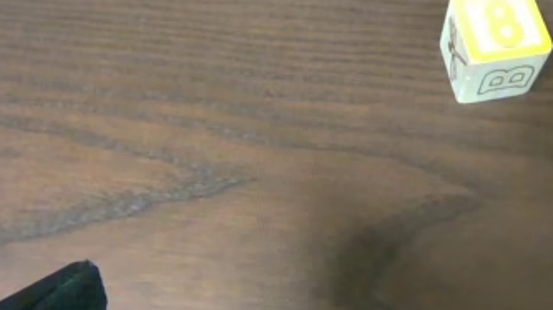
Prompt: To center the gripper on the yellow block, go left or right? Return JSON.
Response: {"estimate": "right"}

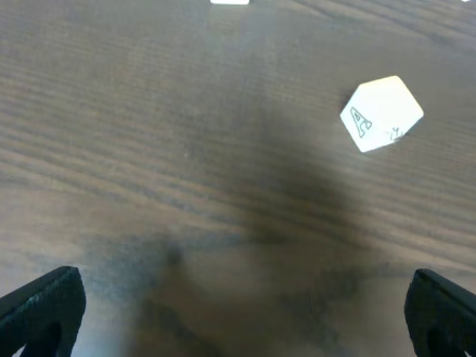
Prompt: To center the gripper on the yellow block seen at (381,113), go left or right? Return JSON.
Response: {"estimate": "right"}

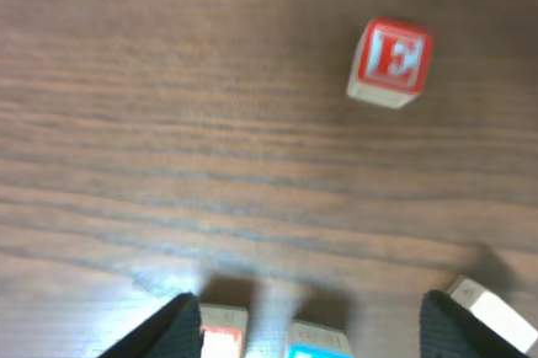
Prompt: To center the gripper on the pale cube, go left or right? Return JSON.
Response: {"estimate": "right"}

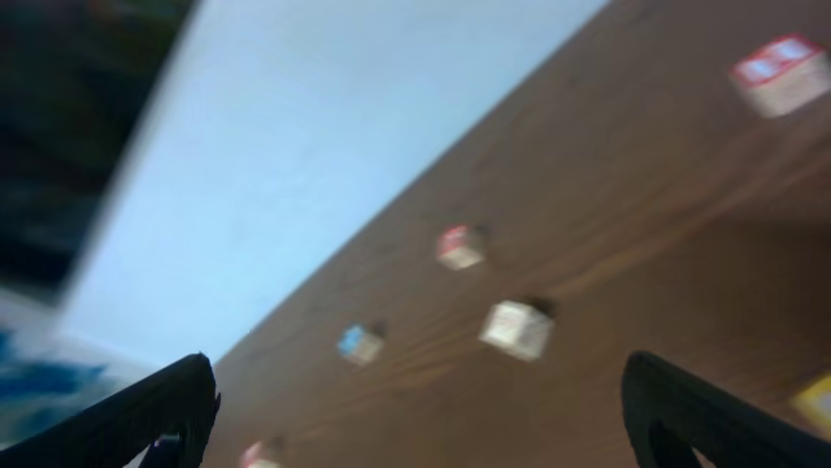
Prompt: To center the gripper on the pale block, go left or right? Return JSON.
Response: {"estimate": "right"}

